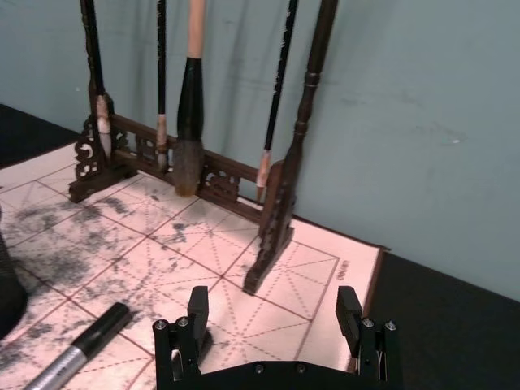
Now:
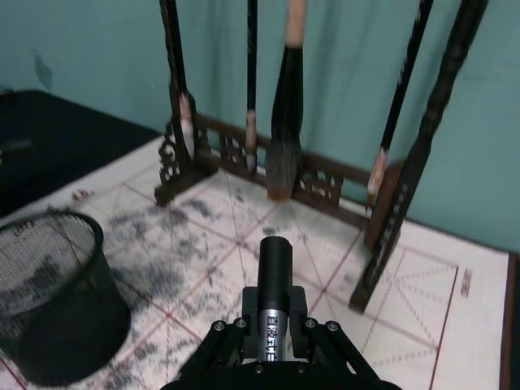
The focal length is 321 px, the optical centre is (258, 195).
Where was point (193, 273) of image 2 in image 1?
[99, 261]
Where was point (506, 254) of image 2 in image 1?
[378, 247]
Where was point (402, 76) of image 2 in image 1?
[275, 91]
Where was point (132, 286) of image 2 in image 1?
[33, 273]
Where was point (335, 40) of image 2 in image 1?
[242, 61]
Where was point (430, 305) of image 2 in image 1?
[311, 288]
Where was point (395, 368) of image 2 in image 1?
[273, 336]
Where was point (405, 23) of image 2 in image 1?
[296, 54]
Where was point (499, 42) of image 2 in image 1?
[362, 76]
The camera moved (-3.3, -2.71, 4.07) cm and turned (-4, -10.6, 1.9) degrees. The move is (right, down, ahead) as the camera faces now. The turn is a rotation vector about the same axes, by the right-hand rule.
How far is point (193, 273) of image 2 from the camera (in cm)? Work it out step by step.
In image 1: (99, 261)
Lens distortion: small
With the camera's turn undone = (99, 261) rotated by (4, 10.6, -1.9) degrees = (171, 238)
Shift in y = 238 − 273 = -35 px
Pixels from centre = 238 − 195 = 43 px
Depth = (focal length × move down − pixels from centre × move ahead) / shift = (321 × (-2.71) − 43 × 4.07) / (-35) = (-869.91 − 175.01) / (-35) = -1044.92 / (-35) = 29.9 cm
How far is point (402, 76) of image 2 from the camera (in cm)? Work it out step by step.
In image 1: (275, 91)
Lens distortion: small
With the camera's turn undone = (275, 91) rotated by (4, 10.6, -1.9) degrees = (333, 61)
Shift in x = 333 − 402 = -69 px
Pixels from centre = 333 − 258 = 75 px
Depth = (focal length × move right − pixels from centre × move ahead) / shift = (321 × (-3.3) − 75 × 4.07) / (-69) = (-1059.3 − 305.25) / (-69) = -1364.55 / (-69) = 19.8 cm
